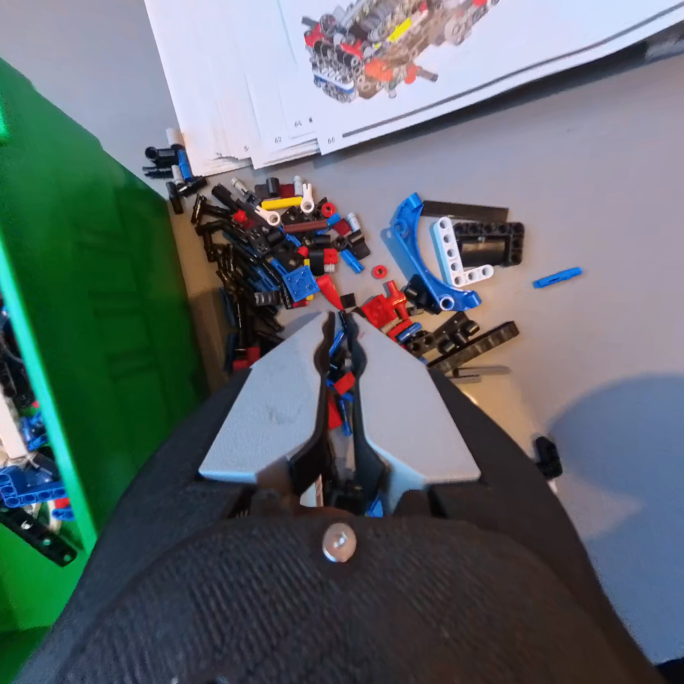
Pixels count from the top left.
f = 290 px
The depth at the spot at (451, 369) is 169 mm.
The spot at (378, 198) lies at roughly 165 mm from the camera.
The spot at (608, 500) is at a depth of 186 mm.
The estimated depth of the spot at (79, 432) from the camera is 81 mm.
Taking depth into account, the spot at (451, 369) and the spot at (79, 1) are 286 mm apart.
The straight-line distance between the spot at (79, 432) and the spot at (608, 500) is 279 mm.
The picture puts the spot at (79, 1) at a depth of 154 mm.
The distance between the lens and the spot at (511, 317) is 173 mm.
